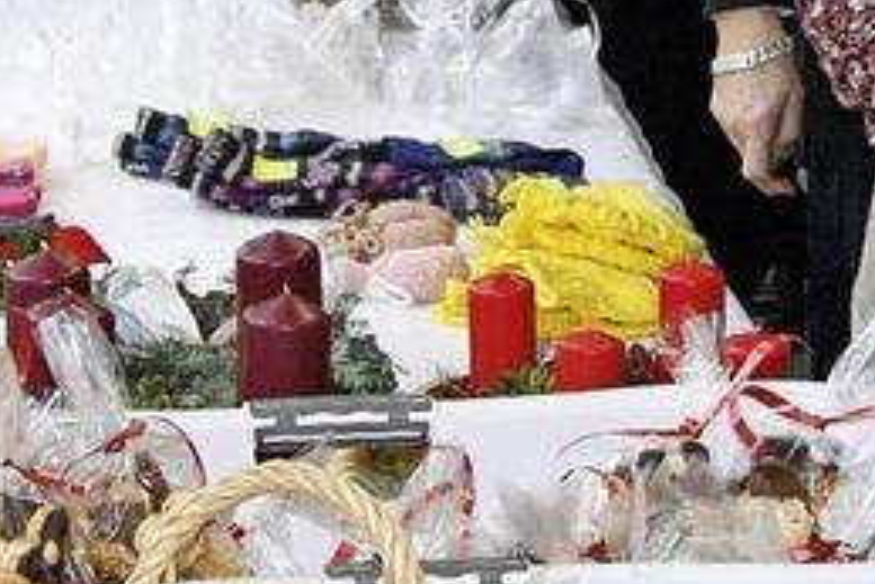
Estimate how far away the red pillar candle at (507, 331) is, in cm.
242.2
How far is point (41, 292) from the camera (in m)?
2.282
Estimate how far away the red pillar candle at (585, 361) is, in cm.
234.4
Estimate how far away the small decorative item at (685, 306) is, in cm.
241.8
